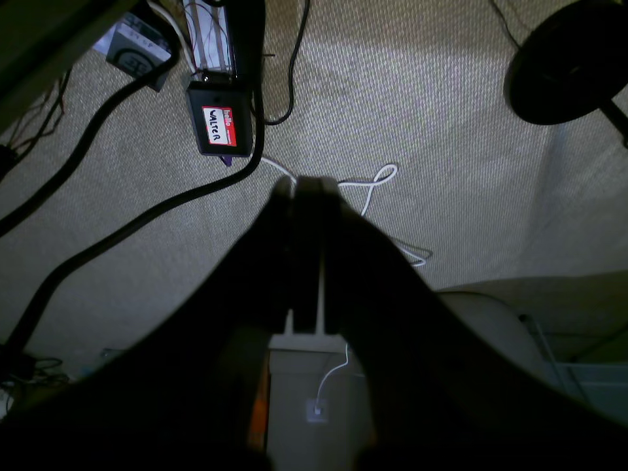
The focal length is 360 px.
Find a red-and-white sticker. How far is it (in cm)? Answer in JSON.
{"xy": [220, 126], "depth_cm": 66.5}
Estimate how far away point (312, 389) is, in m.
1.609
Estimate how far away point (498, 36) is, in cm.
63.1
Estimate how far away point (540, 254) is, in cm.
110.0
